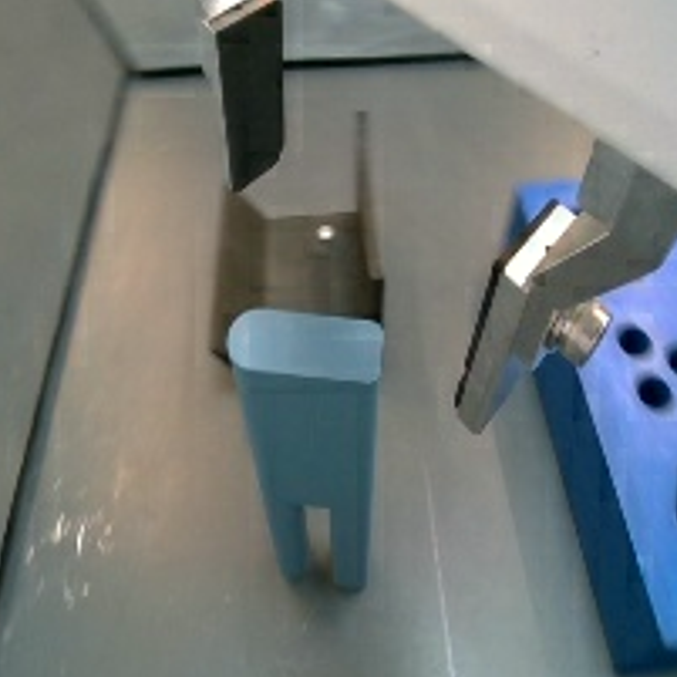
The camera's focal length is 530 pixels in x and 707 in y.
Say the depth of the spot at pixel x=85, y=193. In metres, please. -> Estimated at 0.431 metres.
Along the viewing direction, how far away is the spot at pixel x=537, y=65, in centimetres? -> I'd estimate 7.3 centimetres.
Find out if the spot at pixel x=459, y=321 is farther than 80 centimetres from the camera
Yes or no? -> no
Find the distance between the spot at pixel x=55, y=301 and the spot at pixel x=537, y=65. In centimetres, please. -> Around 37.8 centimetres.
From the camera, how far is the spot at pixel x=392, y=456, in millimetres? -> The spot at pixel x=392, y=456 sits about 326 millimetres away.
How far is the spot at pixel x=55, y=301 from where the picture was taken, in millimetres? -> It's roughly 372 millimetres from the lens.
